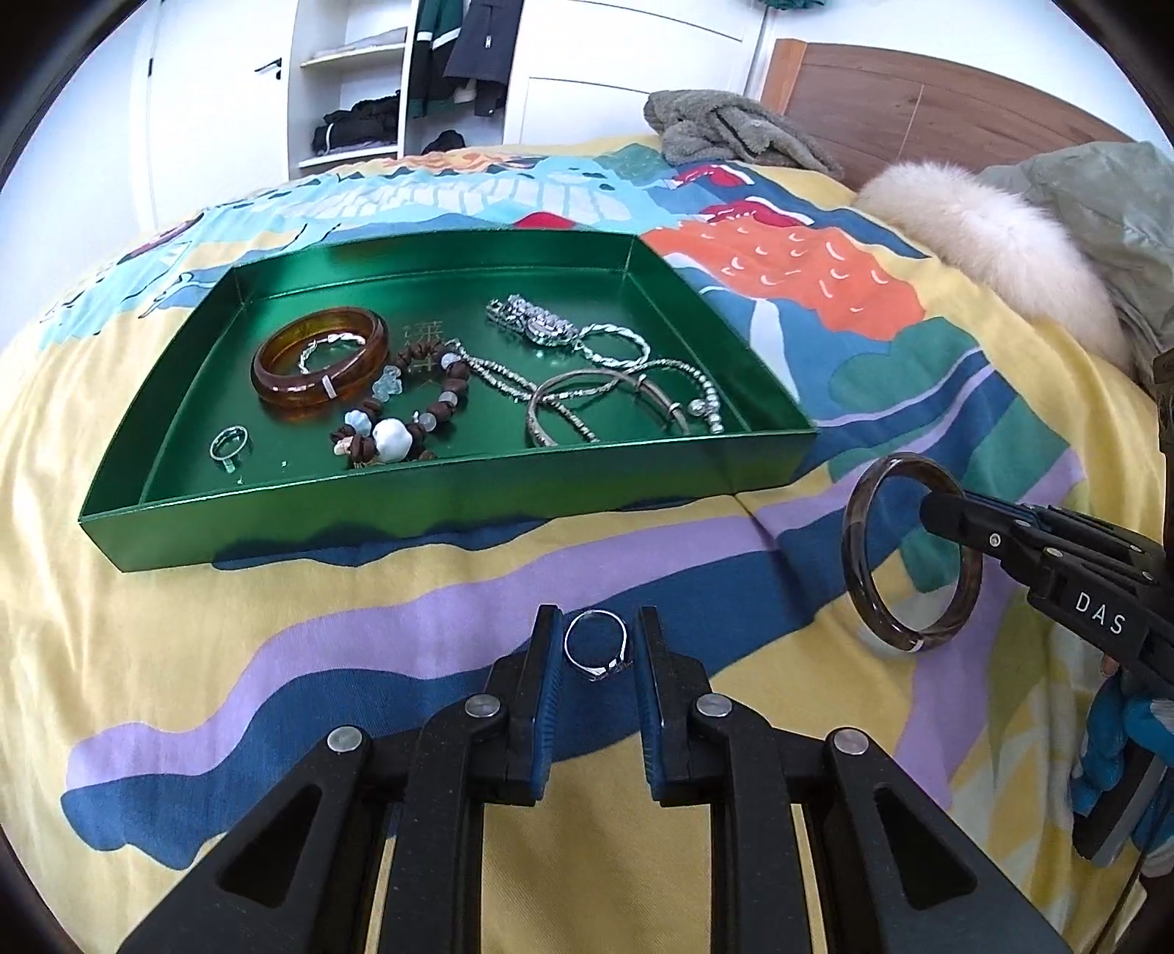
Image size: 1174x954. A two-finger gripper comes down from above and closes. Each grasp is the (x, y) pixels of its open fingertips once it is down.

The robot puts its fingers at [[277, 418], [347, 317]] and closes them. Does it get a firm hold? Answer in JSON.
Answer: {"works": true}

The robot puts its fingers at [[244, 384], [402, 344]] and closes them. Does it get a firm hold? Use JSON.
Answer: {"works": true}

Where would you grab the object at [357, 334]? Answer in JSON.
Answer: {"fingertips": [[242, 390], [399, 335]]}

